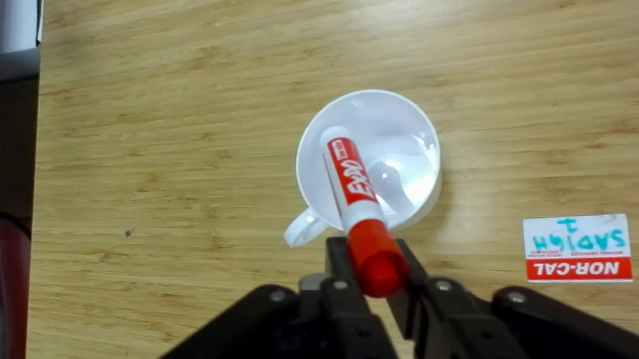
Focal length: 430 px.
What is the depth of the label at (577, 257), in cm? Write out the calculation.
Physical size ≈ 3.9 cm
Endpoints: (575, 215), (579, 282)
Size in the image = √((579 - 575)² + (282 - 215)²) = 67 px
Distance = focal length · physical size / size in the image = 430 · 3.9 / 67 = 25.0 cm
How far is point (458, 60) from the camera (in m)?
0.286
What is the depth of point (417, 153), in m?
0.217
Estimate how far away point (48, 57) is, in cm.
43.0
